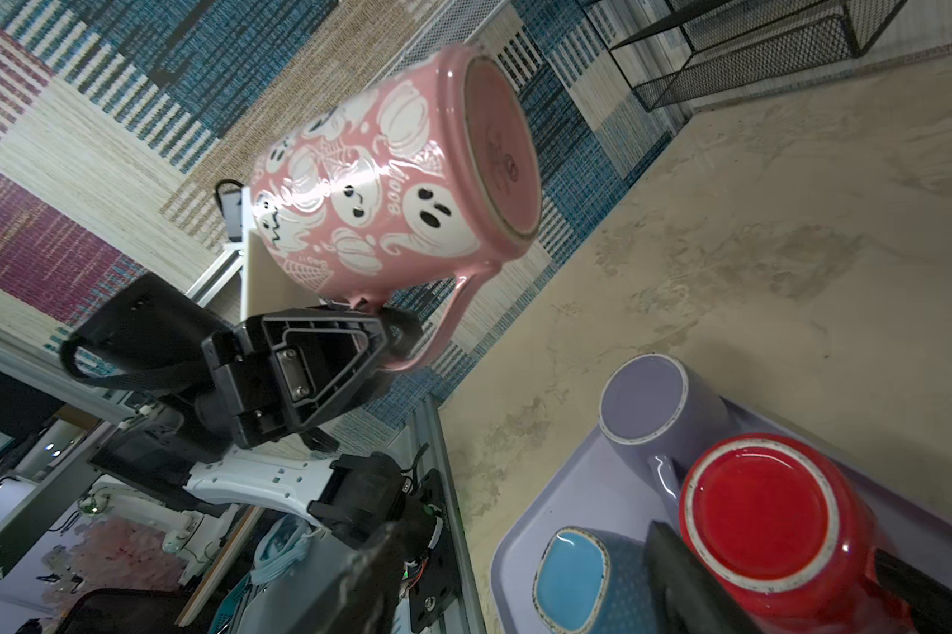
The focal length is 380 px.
[request] To pan the camera from the pink mug at pixel x=398, y=194 toward the lavender mug at pixel x=662, y=415, which way should it not turn, right or left?
[reply] left
[request] In this frame rotated by 180 degrees, is the pink mug at pixel x=398, y=194 to the left or right of the blue mug at pixel x=592, y=582?
[reply] right
[request] To crop the red mug at pixel x=778, y=524 out of this picture while leaving the blue mug at pixel x=592, y=582 in, which edge, right or left, should the crop come from?
[reply] right
[request] If the camera focused exactly on the lavender mug at pixel x=662, y=415, would the pink mug at pixel x=398, y=194 be blurred because it lies in front of the focus or behind the focus?
[reply] in front of the focus
[request] From the camera's view, which way would the red mug at pixel x=778, y=524 have to be slid to move it toward the gripper, left or right?
[reply] left
